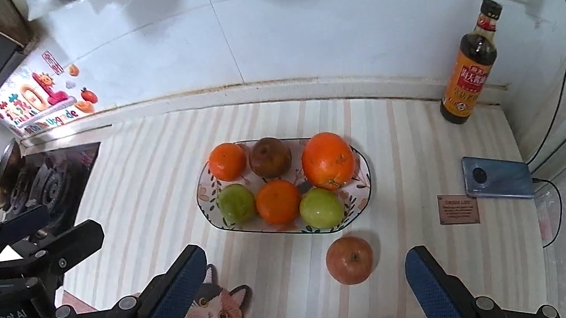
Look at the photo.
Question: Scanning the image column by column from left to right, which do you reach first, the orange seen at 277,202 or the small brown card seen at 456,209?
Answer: the orange

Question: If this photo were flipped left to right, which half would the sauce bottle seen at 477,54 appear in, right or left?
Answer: left

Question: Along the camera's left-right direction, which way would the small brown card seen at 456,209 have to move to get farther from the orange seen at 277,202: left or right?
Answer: right

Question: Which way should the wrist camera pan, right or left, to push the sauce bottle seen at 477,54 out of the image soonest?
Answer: left

